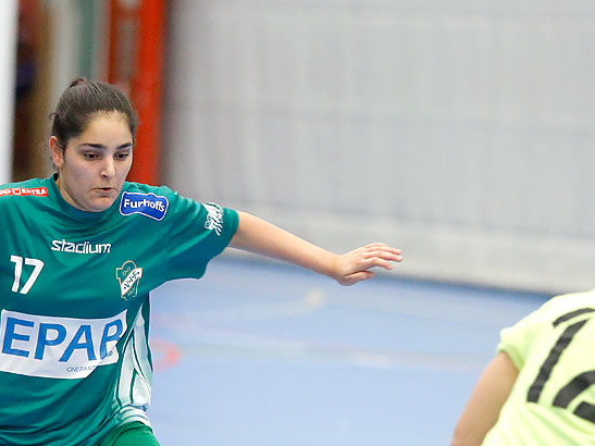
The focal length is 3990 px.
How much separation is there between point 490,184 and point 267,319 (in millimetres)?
6380

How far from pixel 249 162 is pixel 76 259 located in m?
33.0

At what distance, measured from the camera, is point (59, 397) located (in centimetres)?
934

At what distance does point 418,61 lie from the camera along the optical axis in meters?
38.9

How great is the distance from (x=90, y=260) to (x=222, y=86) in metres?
33.5

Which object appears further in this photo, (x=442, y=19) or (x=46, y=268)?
(x=442, y=19)

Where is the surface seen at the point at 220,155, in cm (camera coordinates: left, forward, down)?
(83, 4313, -73)

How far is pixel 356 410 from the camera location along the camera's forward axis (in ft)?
75.1

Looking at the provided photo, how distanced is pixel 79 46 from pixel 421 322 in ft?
45.6

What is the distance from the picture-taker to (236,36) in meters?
42.5

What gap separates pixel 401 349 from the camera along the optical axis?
28.7 m

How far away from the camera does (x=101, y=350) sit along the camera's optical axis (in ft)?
31.2

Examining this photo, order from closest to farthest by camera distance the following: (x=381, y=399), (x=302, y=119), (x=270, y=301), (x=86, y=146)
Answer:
(x=86, y=146) → (x=381, y=399) → (x=270, y=301) → (x=302, y=119)

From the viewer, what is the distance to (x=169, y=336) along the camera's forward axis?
2890 centimetres

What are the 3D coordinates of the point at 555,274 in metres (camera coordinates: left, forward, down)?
(-2.36, 36.72, 0.48)

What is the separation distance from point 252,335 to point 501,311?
5480 millimetres

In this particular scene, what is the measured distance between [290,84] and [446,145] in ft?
11.0

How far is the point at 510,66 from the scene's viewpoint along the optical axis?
37.2 meters

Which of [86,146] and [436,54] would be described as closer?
[86,146]

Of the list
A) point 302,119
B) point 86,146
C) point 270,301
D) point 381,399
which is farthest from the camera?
point 302,119

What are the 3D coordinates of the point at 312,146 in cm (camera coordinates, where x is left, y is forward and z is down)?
(-16, 4101, -79)

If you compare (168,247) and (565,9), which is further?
(565,9)

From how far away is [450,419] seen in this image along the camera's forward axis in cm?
2267
